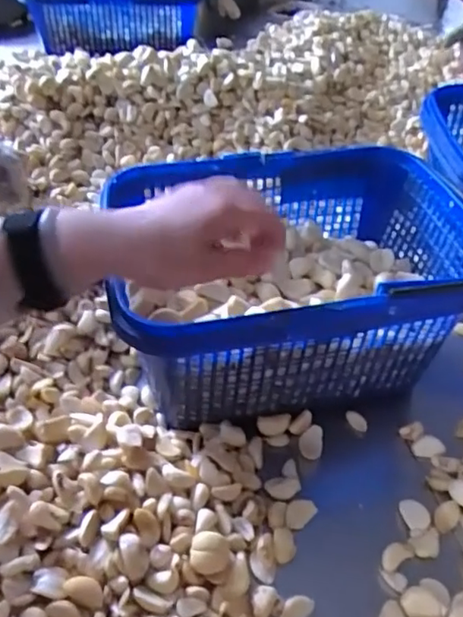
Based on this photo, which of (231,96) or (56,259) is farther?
(231,96)

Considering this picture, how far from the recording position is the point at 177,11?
985 millimetres

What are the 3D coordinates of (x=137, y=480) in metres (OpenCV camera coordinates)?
(-0.079, 0.145, 0.470)

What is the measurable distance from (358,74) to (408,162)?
535 mm

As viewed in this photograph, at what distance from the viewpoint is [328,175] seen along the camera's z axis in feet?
2.015

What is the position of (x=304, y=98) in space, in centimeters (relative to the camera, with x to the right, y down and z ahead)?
(11.2, -32.2, 89.1)

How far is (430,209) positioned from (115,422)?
0.373 metres

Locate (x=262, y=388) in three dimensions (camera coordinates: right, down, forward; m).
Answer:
(0.028, 0.071, 0.498)

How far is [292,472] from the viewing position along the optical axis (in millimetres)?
507

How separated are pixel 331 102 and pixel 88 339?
62.2 cm

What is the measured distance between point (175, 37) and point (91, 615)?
95.6 centimetres

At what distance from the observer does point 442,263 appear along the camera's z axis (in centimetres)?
56.4

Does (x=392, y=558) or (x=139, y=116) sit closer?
(x=392, y=558)

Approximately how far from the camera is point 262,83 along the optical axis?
0.865m

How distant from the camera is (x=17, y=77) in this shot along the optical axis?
2.825 feet

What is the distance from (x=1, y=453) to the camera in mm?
468

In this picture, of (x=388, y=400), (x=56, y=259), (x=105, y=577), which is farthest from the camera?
(x=388, y=400)

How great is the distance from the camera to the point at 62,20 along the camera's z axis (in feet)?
3.337

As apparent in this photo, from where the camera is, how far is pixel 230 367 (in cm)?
46.6

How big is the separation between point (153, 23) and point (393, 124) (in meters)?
0.456

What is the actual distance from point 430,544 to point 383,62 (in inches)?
39.16

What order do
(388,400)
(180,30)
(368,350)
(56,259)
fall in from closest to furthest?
(56,259)
(368,350)
(388,400)
(180,30)

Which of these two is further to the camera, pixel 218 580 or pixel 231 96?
pixel 231 96
